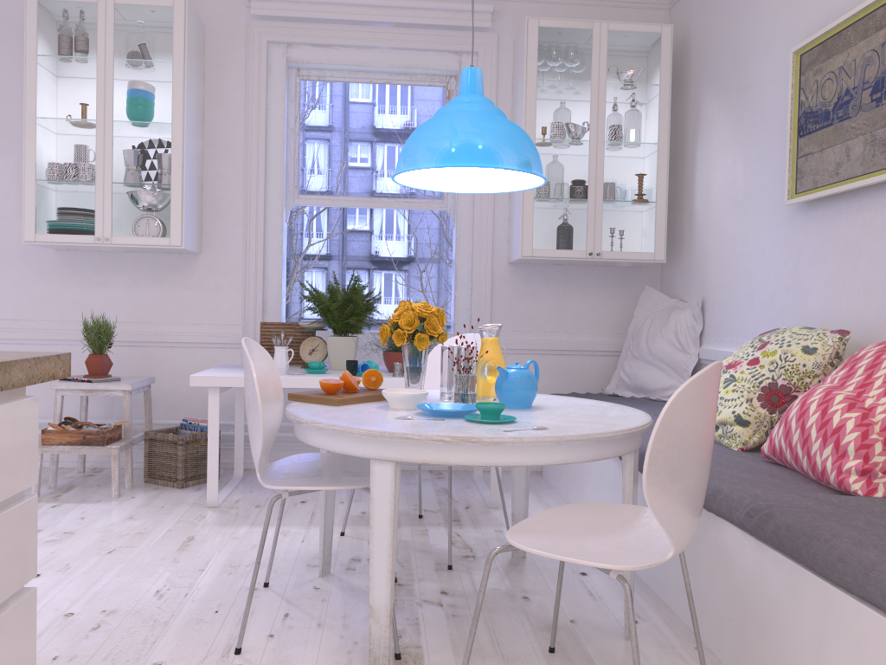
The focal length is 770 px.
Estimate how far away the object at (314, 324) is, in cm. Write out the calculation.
Endpoints: (299, 325), (326, 325)
Physical span ≈ 14.8 cm
Span in pixels = 326 - 299 = 27 px
Distance = focal length × physical span / span in pixels = 770 × 14.8 / 27 = 422.1 cm
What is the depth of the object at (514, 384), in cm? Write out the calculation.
Endpoints: (517, 362), (517, 408)
Physical span ≈ 15.1 cm
Span in pixels = 408 - 362 = 46 px
Distance = focal length × physical span / span in pixels = 770 × 15.1 / 46 = 252.8 cm
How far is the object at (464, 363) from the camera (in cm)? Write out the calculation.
Endpoints: (462, 333), (462, 403)
Physical span ≈ 22.3 cm
Span in pixels = 403 - 333 = 70 px
Distance = focal length × physical span / span in pixels = 770 × 22.3 / 70 = 245.3 cm
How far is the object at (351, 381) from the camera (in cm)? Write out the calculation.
Endpoints: (319, 384), (383, 378)
Physical span ≈ 21.7 cm
Span in pixels = √((383 - 319)² + (384 - 378)²) = 64 px
Distance = focal length × physical span / span in pixels = 770 × 21.7 / 64 = 261.1 cm
